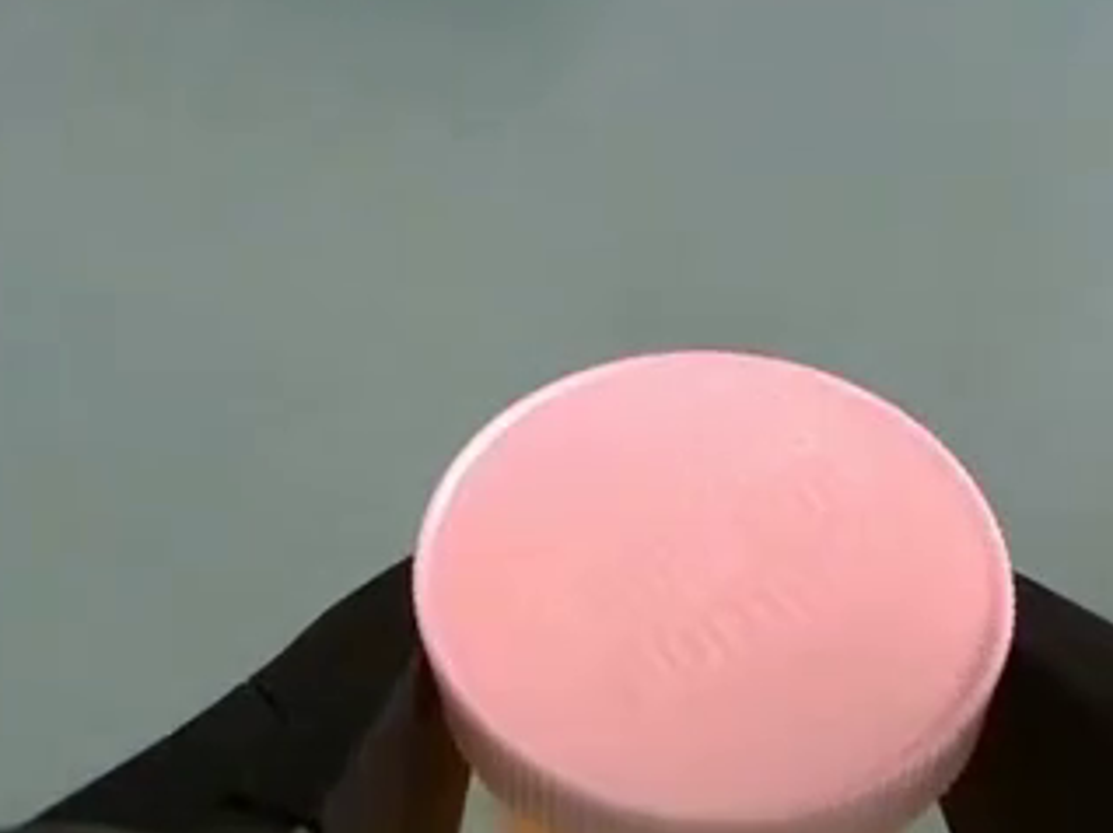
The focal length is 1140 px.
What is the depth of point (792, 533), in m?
0.087
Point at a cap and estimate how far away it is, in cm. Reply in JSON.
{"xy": [715, 593], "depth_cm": 8.4}
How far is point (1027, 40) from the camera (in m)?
0.306
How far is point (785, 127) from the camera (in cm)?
28.6
